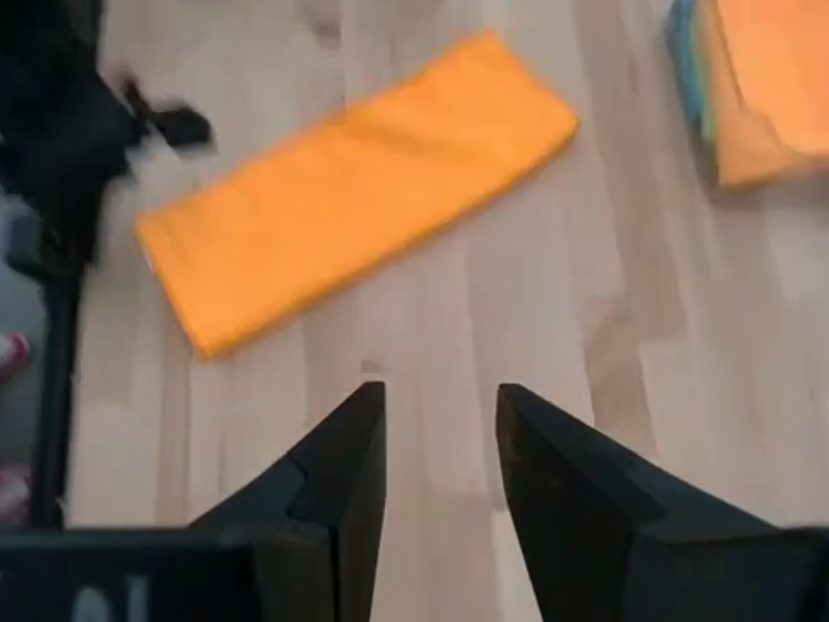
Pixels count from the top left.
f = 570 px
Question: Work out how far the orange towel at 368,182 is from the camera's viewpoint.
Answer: 51.2 centimetres

